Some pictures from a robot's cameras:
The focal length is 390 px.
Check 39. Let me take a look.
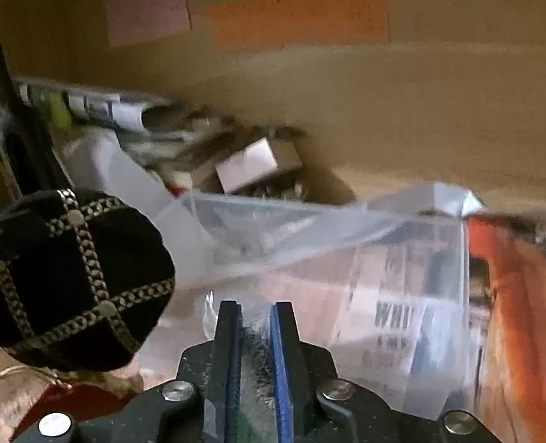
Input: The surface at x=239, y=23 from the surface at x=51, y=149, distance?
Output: That's roughly 0.257 m.
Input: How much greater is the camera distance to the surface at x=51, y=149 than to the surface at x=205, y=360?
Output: 0.277 m more distance.
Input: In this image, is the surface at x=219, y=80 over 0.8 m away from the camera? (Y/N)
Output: N
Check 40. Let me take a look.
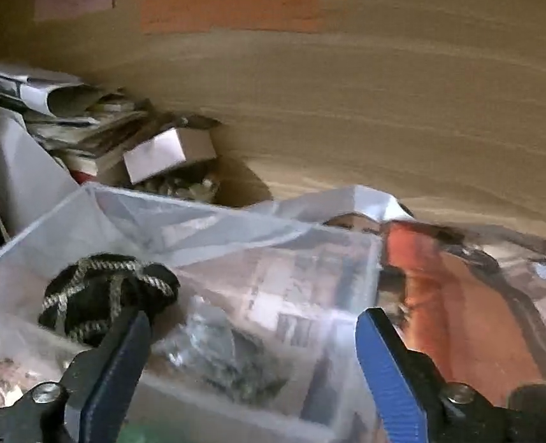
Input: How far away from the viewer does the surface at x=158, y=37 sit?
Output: It's 0.390 m away.
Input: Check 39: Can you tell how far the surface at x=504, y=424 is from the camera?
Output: Its depth is about 0.197 m.
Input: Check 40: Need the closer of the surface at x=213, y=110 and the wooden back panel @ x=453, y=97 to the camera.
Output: The wooden back panel @ x=453, y=97 is nearer.
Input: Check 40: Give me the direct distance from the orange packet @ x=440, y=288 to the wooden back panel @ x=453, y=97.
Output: Best guess: 0.177 m.
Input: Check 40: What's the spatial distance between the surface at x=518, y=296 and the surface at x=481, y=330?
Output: 0.073 m
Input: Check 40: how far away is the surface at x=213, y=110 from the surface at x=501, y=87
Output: ~0.301 m
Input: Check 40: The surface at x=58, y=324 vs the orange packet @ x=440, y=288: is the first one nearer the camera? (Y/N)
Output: Y
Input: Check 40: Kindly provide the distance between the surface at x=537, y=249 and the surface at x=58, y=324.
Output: Around 0.455 m, point to point.
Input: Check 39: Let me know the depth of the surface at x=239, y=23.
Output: The depth is 0.417 m.
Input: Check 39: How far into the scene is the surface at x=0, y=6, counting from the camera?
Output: 0.341 m or so.
